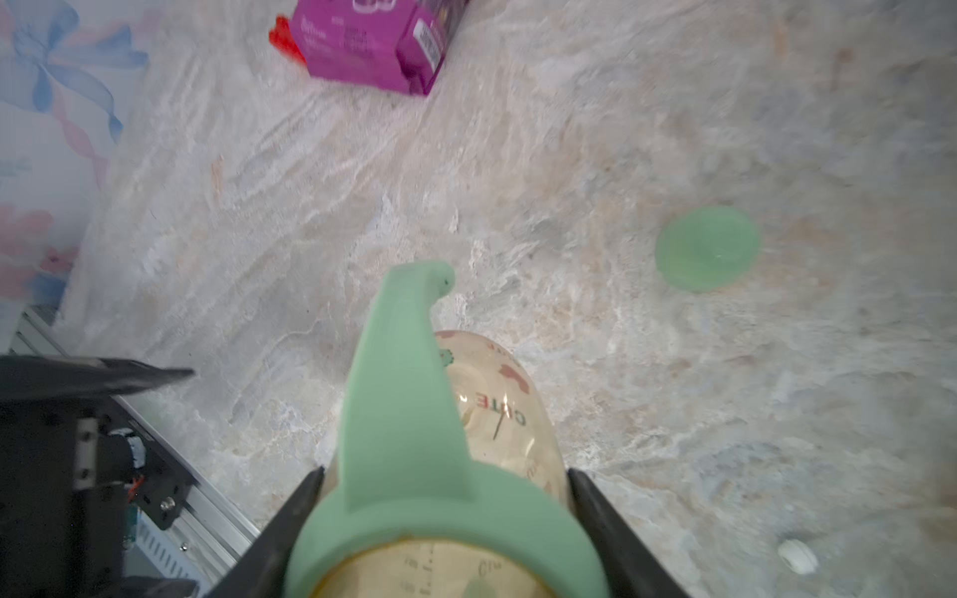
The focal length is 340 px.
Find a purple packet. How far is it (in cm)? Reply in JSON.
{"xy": [373, 46], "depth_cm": 28.6}
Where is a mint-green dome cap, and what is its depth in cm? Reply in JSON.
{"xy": [707, 247], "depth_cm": 27.0}
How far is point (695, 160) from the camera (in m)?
0.28
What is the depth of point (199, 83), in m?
0.42
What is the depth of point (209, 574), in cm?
38.0
